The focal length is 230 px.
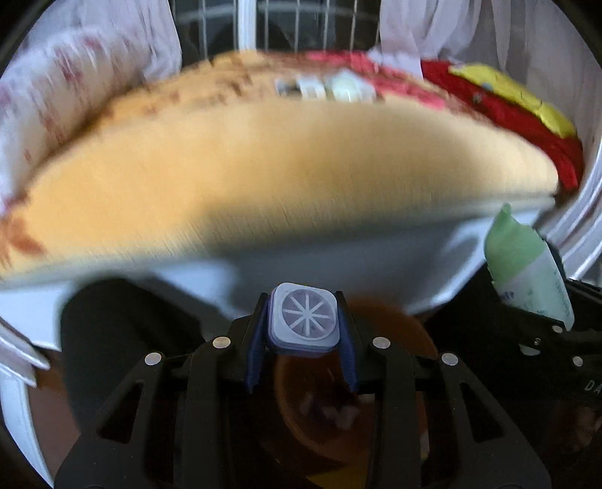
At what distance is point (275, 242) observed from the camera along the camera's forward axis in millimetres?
151

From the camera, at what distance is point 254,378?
2.95 inches

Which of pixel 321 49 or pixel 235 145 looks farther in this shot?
pixel 321 49

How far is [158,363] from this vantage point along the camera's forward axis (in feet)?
0.21

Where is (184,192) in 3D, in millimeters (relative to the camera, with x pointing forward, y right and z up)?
(119, -68, 30)

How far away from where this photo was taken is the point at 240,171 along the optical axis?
12.5 centimetres

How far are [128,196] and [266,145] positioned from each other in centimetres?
9.2

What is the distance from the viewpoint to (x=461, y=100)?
449 millimetres

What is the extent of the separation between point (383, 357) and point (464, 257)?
36.6 cm

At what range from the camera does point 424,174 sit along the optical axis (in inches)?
5.71

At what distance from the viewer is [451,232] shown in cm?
25.0

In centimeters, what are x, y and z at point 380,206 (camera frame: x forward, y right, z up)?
(14.8, 5.3, 2.5)

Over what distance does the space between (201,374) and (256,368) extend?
0.081 feet

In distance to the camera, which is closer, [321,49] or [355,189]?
[355,189]

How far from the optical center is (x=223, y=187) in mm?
123

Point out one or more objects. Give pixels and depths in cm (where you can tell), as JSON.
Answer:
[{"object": "white sheet", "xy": [320, 256]}, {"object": "orange bin", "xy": [338, 410], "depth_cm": 37.4}, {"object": "small grey square cap", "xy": [304, 318], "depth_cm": 9.6}]

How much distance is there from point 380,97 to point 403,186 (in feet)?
0.94

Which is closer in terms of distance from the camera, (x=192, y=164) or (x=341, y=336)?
(x=341, y=336)
